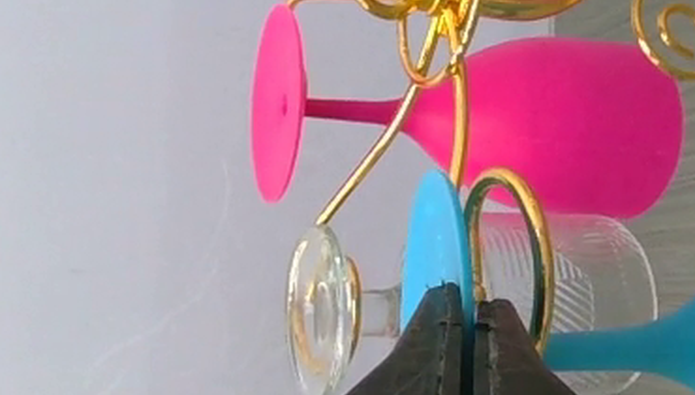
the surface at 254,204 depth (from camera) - 0.773 m.
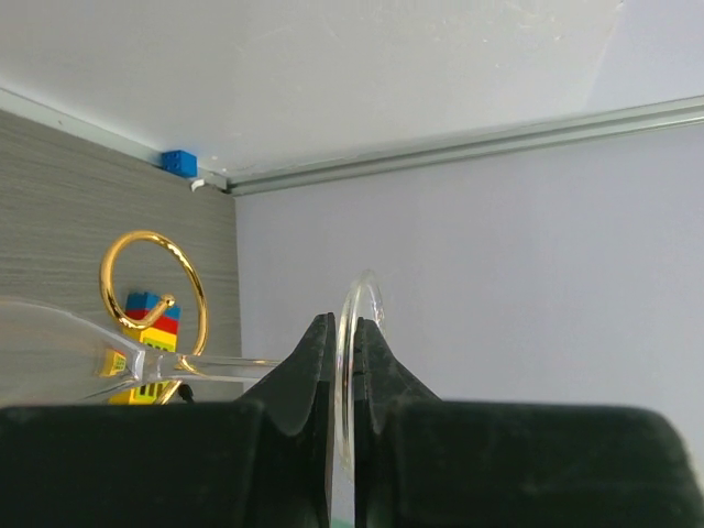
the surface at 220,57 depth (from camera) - 0.461 m.
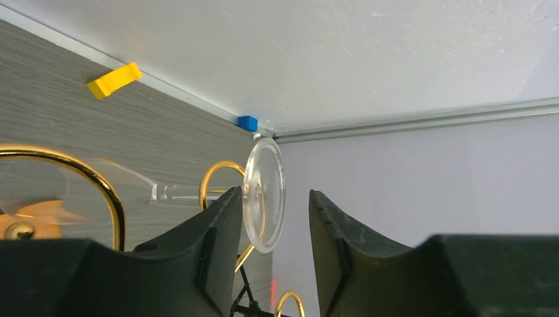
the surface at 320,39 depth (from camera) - 0.405 m.
